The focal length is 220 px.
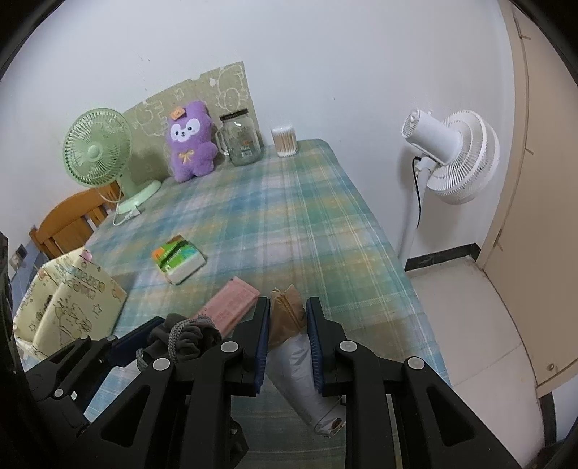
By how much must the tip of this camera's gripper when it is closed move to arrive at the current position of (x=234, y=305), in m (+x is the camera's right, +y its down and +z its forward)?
(-0.051, 0.018, 0.075)

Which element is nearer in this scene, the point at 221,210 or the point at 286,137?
the point at 221,210

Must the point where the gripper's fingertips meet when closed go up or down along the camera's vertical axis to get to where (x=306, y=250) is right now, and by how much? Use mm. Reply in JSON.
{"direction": "up", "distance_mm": 34}

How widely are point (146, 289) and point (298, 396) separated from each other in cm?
26.3

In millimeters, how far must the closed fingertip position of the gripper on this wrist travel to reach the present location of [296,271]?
104

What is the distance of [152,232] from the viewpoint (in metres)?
0.37

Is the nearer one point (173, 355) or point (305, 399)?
point (305, 399)

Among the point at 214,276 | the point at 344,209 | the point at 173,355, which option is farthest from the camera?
the point at 344,209

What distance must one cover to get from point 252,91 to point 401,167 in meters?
0.53

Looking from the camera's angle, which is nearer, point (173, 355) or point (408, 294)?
point (173, 355)

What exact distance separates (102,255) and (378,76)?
84.5 centimetres

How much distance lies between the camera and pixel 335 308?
0.625 ft

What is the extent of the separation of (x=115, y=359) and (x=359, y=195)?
348 millimetres

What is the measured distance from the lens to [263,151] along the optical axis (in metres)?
0.58

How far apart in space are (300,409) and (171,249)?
0.26 m

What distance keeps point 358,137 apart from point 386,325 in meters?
0.60

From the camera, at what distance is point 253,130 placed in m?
0.49

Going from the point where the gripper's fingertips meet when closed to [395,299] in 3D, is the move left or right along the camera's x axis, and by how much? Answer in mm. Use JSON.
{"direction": "right", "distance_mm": 97}

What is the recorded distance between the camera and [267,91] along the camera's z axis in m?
0.49

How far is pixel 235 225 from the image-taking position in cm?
32.2

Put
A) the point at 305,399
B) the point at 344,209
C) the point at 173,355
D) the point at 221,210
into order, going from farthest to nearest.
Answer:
the point at 221,210 > the point at 344,209 > the point at 173,355 > the point at 305,399

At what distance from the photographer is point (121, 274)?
0.30m

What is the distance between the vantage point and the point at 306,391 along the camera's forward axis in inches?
3.27

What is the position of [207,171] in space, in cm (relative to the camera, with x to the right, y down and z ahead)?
(-21.1, -20.4, 53.7)

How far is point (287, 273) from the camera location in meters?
0.23

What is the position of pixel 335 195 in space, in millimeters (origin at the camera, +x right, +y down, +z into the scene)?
(74, -81, 331)

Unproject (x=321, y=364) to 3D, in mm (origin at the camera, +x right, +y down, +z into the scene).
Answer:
(12, 42, 72)
